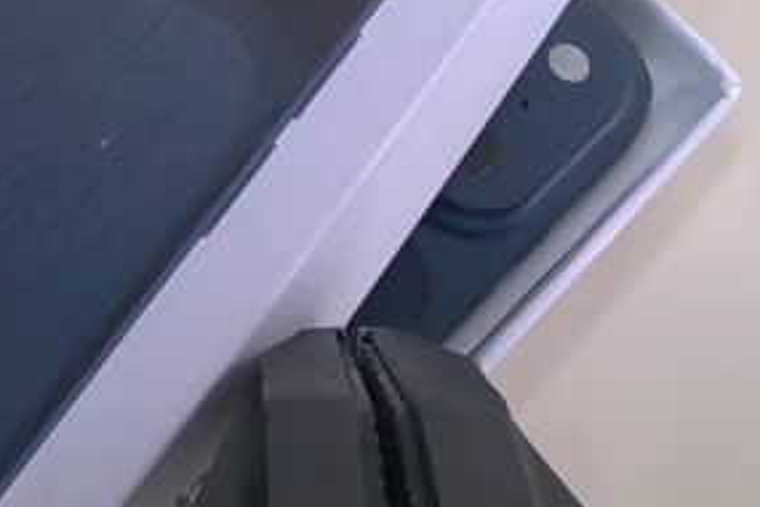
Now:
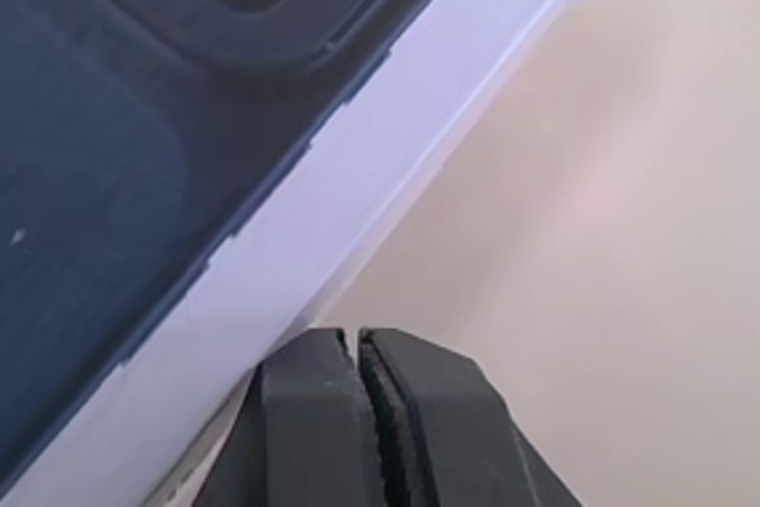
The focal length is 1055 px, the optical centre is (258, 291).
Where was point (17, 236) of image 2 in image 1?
moved
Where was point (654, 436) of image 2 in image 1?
out of view
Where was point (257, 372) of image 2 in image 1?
on the gripper
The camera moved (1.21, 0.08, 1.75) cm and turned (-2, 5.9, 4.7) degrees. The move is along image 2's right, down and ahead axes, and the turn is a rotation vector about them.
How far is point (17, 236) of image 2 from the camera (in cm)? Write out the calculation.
In image 1: it moved, so can't triangulate
Depth by eye ≈ 8.8 cm
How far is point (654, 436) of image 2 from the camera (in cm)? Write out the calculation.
In image 1: out of view, so can't triangulate
Depth by eye ≈ 14.0 cm
